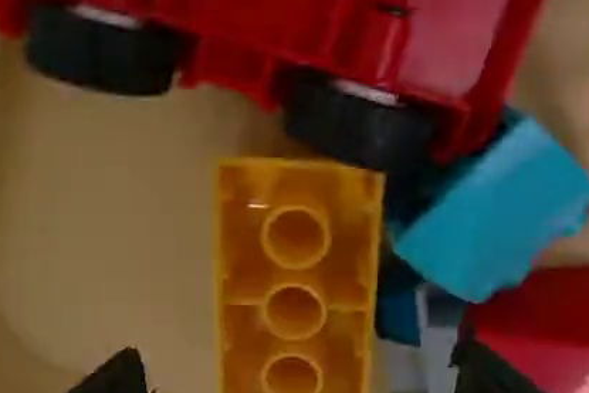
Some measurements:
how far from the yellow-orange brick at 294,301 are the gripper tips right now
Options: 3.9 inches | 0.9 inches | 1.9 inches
0.9 inches

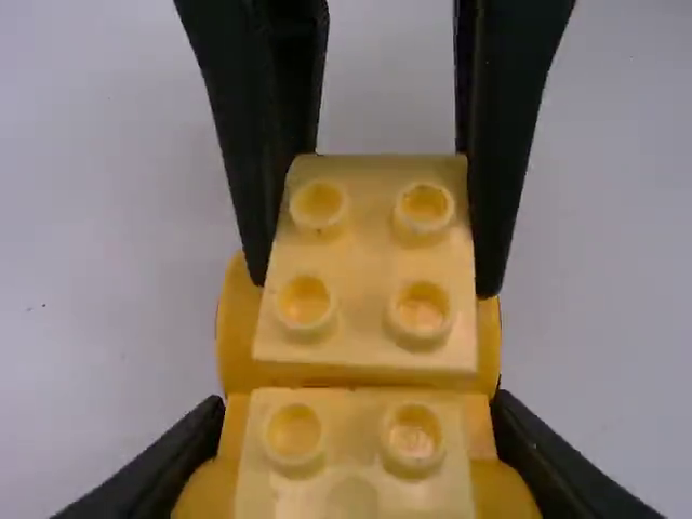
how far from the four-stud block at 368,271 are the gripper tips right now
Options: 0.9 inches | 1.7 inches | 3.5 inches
1.7 inches

